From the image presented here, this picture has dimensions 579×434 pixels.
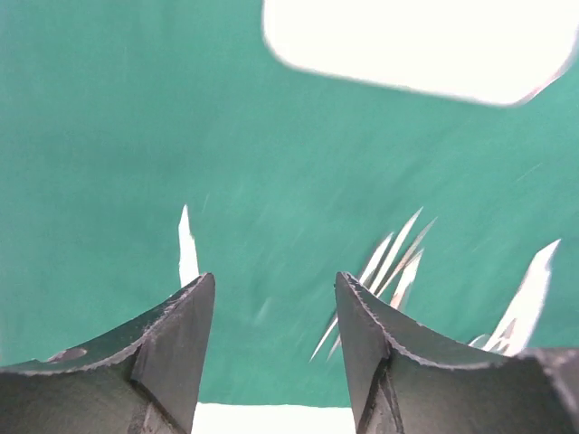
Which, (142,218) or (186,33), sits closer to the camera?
(186,33)

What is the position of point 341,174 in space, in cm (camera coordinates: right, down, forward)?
(4.0, -4.0, 31.0)

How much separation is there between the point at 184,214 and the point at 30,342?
17.8cm

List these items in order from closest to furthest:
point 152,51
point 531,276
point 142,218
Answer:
point 152,51 → point 142,218 → point 531,276

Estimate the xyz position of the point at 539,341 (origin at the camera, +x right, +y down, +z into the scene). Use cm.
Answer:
(25.9, 12.9, 37.0)

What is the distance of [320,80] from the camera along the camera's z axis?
0.958ft

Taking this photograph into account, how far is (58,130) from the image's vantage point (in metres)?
0.276

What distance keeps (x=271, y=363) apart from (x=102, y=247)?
0.186 metres

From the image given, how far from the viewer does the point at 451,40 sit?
11.72 inches

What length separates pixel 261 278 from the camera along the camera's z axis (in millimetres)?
320

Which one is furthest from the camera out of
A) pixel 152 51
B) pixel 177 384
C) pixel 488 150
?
pixel 488 150

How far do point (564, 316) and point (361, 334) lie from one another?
1.257ft

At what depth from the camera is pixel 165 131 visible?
28.5 centimetres

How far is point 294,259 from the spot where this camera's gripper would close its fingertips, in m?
0.173

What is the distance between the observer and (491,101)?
0.312m

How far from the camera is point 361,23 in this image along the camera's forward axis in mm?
286

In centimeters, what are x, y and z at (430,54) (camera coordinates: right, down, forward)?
(11.5, -14.1, 29.8)

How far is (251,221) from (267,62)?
13.2 centimetres

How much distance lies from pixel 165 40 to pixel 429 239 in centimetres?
28.4

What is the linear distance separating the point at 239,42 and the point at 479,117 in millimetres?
219

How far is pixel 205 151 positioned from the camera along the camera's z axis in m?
0.292

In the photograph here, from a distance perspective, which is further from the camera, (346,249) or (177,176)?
(346,249)

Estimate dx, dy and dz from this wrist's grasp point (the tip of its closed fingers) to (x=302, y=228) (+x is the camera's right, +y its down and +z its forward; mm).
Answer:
(15, -17, 167)

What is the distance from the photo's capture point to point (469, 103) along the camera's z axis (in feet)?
1.019

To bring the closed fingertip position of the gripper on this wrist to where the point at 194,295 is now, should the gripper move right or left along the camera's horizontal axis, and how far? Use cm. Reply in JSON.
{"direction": "left", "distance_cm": 2.5}

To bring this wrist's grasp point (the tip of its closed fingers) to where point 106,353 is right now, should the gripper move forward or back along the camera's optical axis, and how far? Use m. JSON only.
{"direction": "back", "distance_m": 0.076}

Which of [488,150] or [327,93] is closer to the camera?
[327,93]
